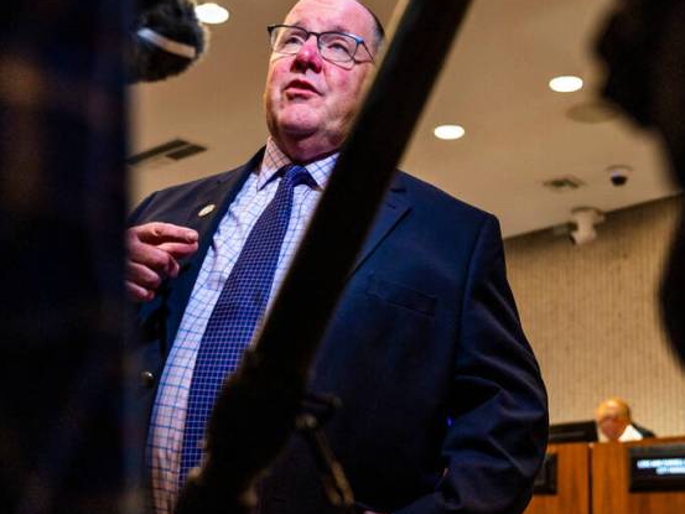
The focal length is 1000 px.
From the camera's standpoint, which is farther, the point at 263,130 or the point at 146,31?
the point at 263,130

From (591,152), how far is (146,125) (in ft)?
9.31

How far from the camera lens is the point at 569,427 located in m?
5.88

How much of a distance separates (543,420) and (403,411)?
0.24 metres

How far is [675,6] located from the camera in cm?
22

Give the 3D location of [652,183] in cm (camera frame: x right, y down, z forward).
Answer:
(218, -52, 692)

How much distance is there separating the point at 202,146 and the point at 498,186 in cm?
209

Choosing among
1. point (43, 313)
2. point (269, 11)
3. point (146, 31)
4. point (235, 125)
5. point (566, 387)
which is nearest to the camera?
point (43, 313)

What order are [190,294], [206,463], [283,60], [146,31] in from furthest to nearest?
1. [283,60]
2. [190,294]
3. [146,31]
4. [206,463]

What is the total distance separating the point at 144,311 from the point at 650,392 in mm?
6484

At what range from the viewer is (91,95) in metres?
0.27

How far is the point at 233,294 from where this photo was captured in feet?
4.52

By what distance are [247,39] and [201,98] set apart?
792 mm

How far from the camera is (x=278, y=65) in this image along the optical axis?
5.68 feet

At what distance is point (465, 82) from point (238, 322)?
4420 mm

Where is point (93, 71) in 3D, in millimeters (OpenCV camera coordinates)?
(-65, -49, 273)

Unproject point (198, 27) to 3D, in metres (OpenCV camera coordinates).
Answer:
(-0.07, -0.11, 0.50)

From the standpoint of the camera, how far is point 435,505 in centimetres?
127

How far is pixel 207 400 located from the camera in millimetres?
1271

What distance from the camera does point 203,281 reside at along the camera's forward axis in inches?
57.4

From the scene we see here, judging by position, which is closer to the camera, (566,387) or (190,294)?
(190,294)

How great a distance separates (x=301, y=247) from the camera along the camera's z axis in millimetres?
319

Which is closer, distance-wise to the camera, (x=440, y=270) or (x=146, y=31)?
(x=146, y=31)
